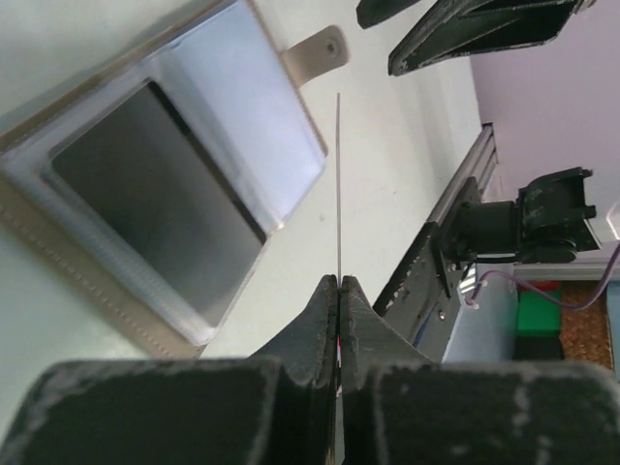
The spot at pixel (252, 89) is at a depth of 0.203 meters.
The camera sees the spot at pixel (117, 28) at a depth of 0.162 meters.
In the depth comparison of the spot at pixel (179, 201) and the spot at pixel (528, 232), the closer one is the spot at pixel (179, 201).
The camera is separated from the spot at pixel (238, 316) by 0.203 meters.
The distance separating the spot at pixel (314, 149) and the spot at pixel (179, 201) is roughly 0.098 meters.
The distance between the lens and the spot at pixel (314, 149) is 0.239 meters.
